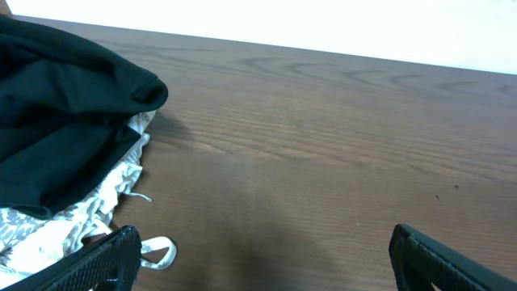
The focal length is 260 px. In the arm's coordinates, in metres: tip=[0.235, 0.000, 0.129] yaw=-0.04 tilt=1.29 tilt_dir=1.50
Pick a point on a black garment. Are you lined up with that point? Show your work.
Black garment: pixel (74, 90)
Going straight down, the gripper lands: below the picture
Offset right in the picture: about -0.135 m
Offset up in the picture: about 0.122 m
Picture right, in the arm's axes = (cos(yaw), sin(yaw)) = (cos(-0.04), sin(-0.04)) = (0.999, -0.040)
Picture up, in the arm's axes = (-sin(yaw), cos(yaw)) = (0.040, 0.999)
Move = offset right * picture right + offset up * picture up = -0.135 * (0.999, -0.040) + 0.122 * (0.040, 0.999) = (-0.130, 0.127) m
New position = tip + move = (0.235, 0.000) + (-0.130, 0.127) = (0.105, 0.127) m
Length of the move = sqrt((-0.130)^2 + 0.127^2) = 0.182 m
Lined up (within 0.02 m)? 0.182 >= 0.02, so no
